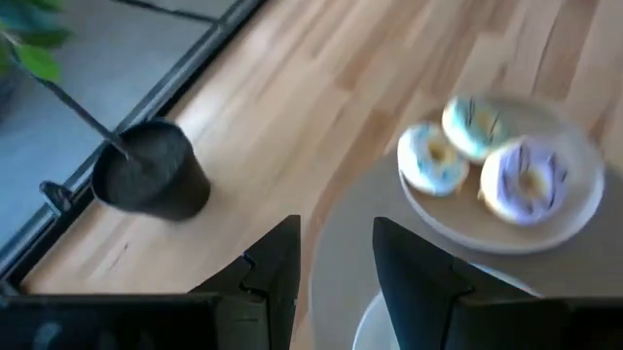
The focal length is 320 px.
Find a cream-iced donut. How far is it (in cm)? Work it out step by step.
Pixel: (433, 166)
Endpoints: (405, 132), (453, 191)
Apparent span = √((453 − 405)² + (191 − 132)²) = 76 px
Physical span ≈ 8.3 cm
Depth = focal length × physical span / apparent span = 320 × 8.3 / 76 = 34.9 cm
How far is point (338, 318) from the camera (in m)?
0.325
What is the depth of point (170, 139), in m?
0.379
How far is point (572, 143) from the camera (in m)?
0.344
